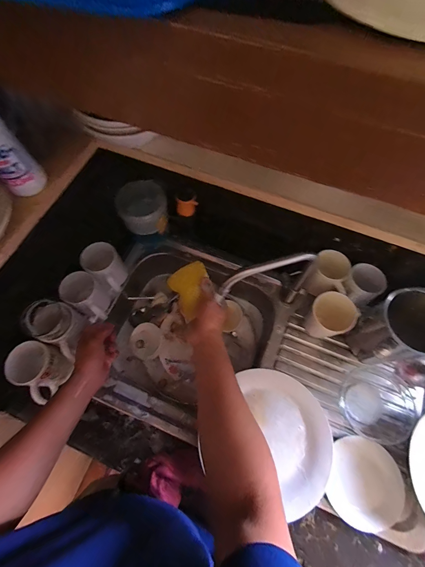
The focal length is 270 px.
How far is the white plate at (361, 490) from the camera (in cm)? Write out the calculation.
Opposite edges: (365, 438), (365, 533)
True size ≈ 17.5 cm
Size in the image = 533 - 438 = 95 px
Distance from the camera = focal length * true size / size in the image = 270 * 17.5 / 95 = 49.7 cm
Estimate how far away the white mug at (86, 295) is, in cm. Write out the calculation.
Opposite edges: (62, 279), (109, 309)
True size ≈ 12.5 cm
Size in the image = sqrt((109 - 62)^2 + (309 - 279)^2) = 56 px
Distance from the camera = focal length * true size / size in the image = 270 * 12.5 / 56 = 60.3 cm
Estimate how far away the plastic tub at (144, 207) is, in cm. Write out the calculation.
Opposite edges: (140, 180), (140, 236)
True size ≈ 13.4 cm
Size in the image = 236 - 180 = 56 px
Distance from the camera = focal length * true size / size in the image = 270 * 13.4 / 56 = 64.6 cm
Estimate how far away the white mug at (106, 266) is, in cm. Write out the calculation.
Opposite edges: (84, 249), (127, 277)
True size ≈ 11.8 cm
Size in the image = sqrt((127 - 84)^2 + (277 - 249)^2) = 51 px
Distance from the camera = focal length * true size / size in the image = 270 * 11.8 / 51 = 62.5 cm
